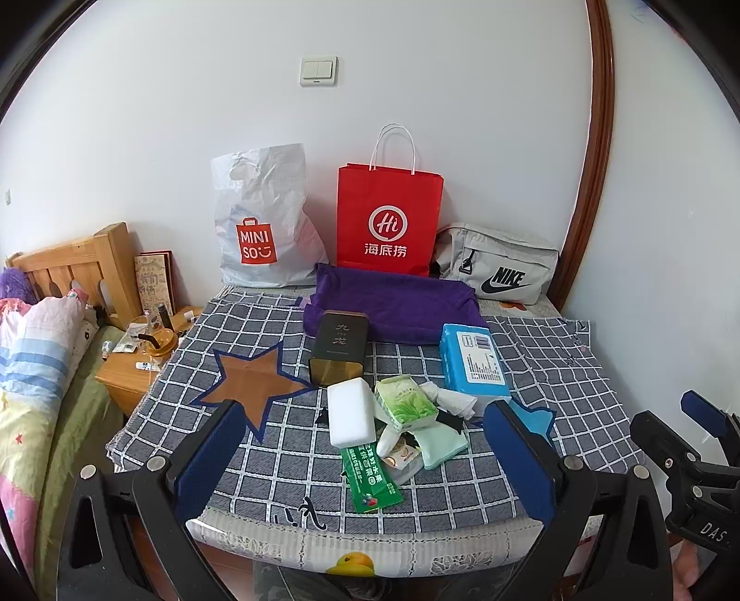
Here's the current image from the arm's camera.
(1) Camera distance of the purple cloth tray at 393,302? Tell me briefly.
Solution: Maybe 62.3 cm.
(2) which is nearer, the spot at 253,383 or the mint cloth at 439,444
Tell me briefly.
Solution: Should be the mint cloth at 439,444.
(3) Judging from the image, how far is the purple cloth tray at 393,302 from the green tissue pack at 404,401? Tell me briefly.
Solution: I'd say 33.1 cm.
(4) closer one? the spot at 366,211 / the white sponge block at 349,412
Tell me briefly.
Solution: That's the white sponge block at 349,412.
(5) How far off is the spot at 379,266 from whoever took this picture? Tell me briefly.
Solution: 66.5 cm.
(6) Which object, the spot at 274,214 or the green tissue pack at 404,401, has more distance to the camera? Tell me briefly.
Solution: The spot at 274,214 is more distant.
